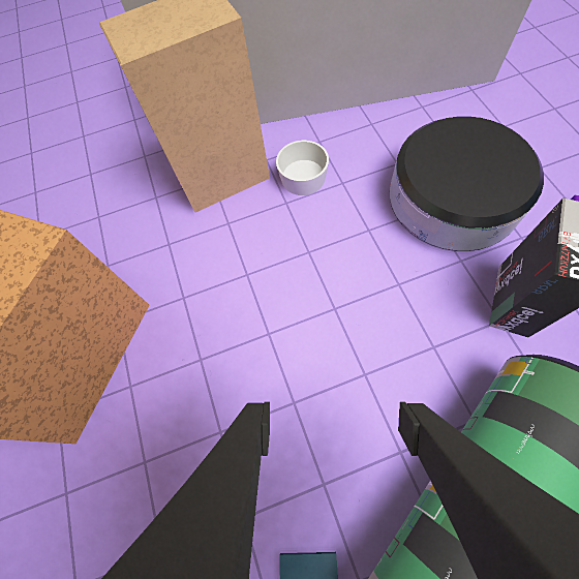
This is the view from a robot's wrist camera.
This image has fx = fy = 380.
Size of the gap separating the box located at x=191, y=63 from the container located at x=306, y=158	0.6 centimetres
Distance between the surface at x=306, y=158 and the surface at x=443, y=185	10.2 centimetres
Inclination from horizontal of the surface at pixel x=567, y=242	0°
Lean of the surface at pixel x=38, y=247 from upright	90°
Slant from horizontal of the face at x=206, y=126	90°
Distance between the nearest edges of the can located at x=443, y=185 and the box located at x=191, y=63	8.5 centimetres
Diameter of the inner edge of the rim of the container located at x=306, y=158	3.3 centimetres
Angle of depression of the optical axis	66°
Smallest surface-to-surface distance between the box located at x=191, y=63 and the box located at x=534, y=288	16.4 centimetres
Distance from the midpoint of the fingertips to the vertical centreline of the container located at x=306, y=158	17.3 centimetres
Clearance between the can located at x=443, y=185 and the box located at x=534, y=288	1.3 centimetres
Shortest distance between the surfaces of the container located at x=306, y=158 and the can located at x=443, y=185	4.3 centimetres
